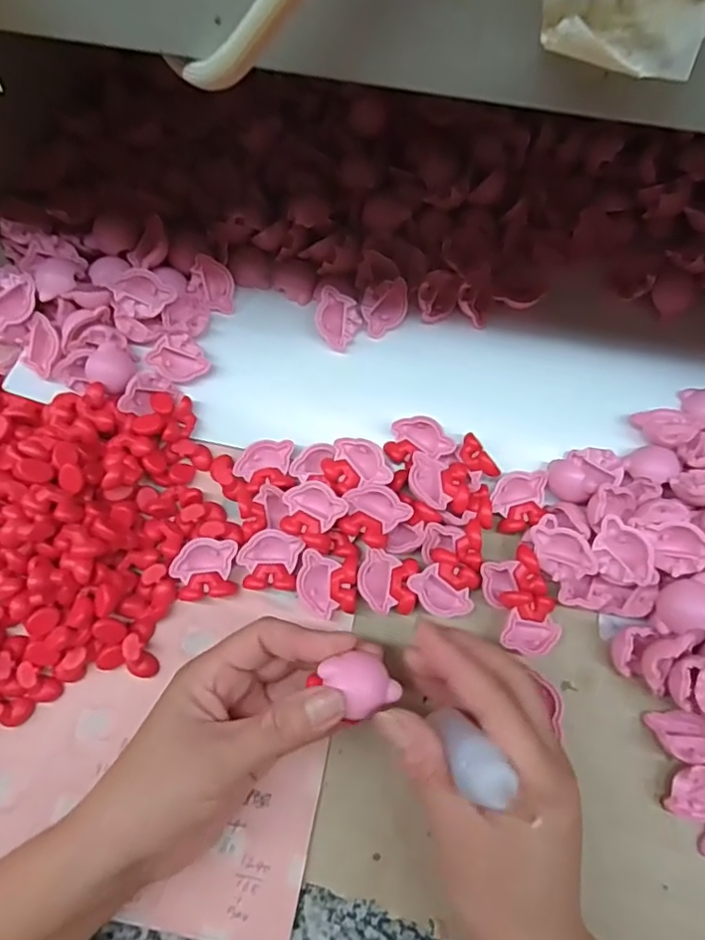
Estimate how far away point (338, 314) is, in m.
0.366
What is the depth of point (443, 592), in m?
0.320
